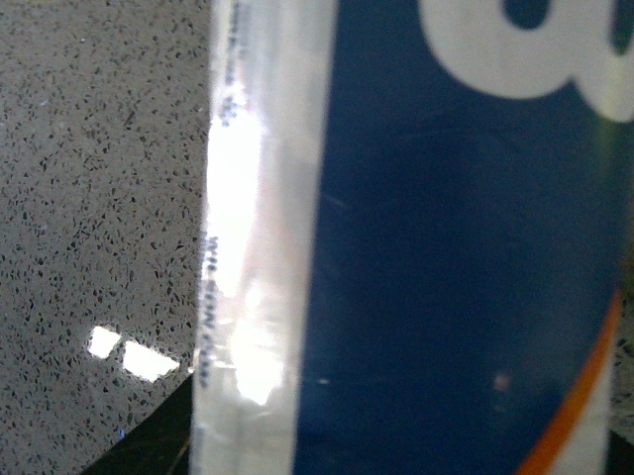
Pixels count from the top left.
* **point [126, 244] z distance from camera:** 15.0 centimeters
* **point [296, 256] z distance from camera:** 9.0 centimeters
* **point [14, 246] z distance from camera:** 16.9 centimeters
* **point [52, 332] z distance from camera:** 16.1 centimeters
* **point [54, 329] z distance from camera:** 16.1 centimeters
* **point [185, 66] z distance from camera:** 14.2 centimeters
